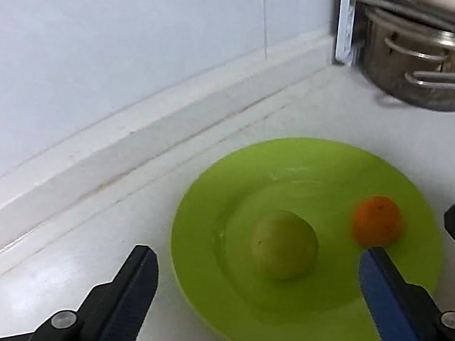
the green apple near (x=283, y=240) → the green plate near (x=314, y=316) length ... 2.4 inches.
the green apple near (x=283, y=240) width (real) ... 1.9 inches.
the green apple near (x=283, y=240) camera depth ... 9.1 inches.
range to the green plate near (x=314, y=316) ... 9.0 inches.
